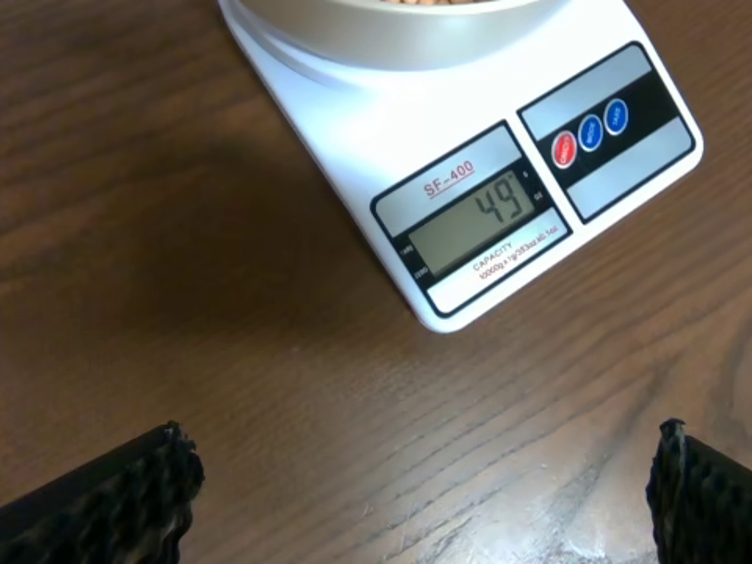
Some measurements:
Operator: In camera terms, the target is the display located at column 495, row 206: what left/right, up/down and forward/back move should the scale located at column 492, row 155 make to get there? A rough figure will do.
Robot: Right by 0cm / down by 2cm / back by 0cm
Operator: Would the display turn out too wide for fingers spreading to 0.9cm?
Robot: Yes
